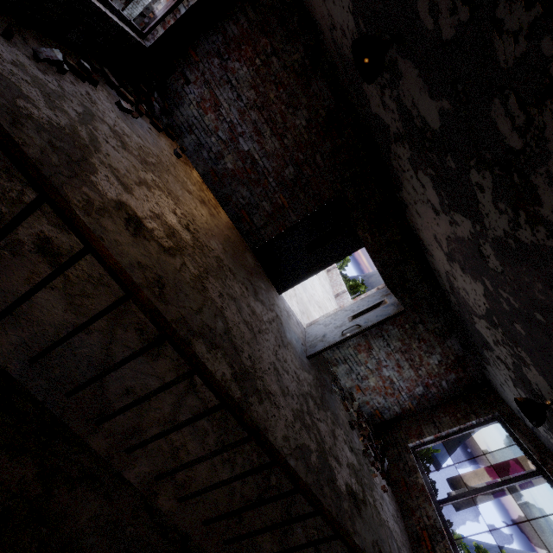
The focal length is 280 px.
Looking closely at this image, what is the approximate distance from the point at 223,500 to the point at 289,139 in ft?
18.3

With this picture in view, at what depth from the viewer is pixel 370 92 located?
159 inches

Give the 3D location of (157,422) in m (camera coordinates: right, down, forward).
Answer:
(-0.86, 1.05, 1.99)

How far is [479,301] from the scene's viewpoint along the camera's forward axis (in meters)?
4.55

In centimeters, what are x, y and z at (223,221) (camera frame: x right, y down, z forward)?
(-108, -111, 561)

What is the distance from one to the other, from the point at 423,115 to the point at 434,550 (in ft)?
24.1

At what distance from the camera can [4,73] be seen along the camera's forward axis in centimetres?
244

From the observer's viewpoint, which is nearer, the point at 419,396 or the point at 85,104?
the point at 85,104

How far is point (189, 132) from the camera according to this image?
5.54 metres

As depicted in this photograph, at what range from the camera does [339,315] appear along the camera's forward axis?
21.1 feet

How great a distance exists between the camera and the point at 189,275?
134 inches

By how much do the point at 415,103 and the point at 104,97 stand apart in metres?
4.07

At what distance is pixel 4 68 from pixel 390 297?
20.8 ft

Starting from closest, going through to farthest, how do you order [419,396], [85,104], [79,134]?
[79,134]
[85,104]
[419,396]

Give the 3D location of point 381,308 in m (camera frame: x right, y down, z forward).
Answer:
(2.16, 0.67, 5.70)

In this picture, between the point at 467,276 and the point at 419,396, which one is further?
the point at 419,396

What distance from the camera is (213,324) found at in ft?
10.9

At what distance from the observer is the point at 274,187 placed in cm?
578

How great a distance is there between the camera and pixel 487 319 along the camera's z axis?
15.3 feet

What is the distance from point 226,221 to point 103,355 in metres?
4.27

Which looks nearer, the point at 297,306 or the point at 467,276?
the point at 467,276

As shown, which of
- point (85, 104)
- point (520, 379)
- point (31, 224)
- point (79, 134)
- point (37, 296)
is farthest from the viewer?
point (520, 379)

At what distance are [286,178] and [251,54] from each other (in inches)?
87.6
